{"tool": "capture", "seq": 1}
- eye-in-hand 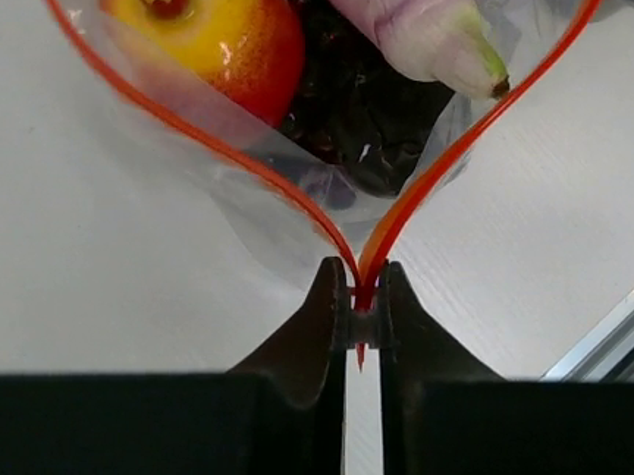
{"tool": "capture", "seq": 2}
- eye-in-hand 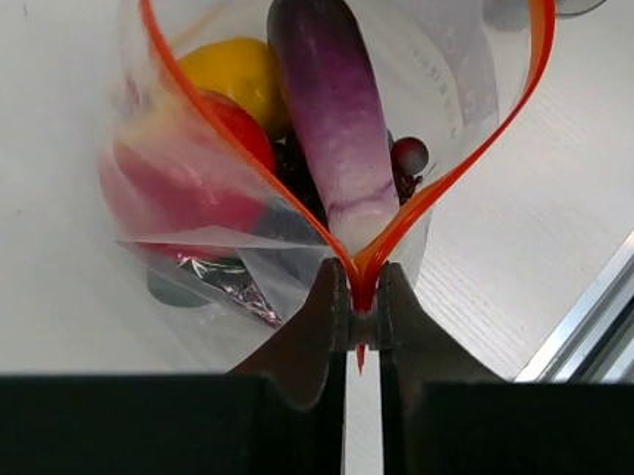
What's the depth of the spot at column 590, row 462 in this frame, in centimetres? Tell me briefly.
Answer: Somewhere near 3.1 cm.
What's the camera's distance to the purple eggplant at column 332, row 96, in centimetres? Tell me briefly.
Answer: Its depth is about 24.4 cm.
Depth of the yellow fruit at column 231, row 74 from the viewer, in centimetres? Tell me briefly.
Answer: It's roughly 27.9 cm from the lens.
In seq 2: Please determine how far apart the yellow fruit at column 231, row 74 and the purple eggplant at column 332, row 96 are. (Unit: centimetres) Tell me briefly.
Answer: Best guess: 6.2 cm.
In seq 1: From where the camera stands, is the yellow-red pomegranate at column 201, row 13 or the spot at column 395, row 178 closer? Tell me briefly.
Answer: I'd say the yellow-red pomegranate at column 201, row 13.
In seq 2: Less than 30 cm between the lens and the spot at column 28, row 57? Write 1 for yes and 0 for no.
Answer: 0
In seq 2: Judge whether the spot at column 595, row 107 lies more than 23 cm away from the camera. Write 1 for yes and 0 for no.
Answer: 1
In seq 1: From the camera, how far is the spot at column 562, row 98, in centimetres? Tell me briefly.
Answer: Roughly 35.3 cm from the viewpoint.
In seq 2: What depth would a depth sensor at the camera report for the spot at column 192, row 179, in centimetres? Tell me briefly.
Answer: Looks like 24.9 cm.
